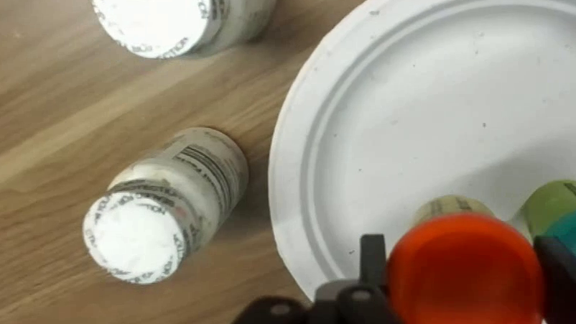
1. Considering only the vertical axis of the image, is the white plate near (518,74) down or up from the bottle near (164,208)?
up
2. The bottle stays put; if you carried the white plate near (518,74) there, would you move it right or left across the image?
left
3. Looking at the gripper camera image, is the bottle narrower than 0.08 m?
yes
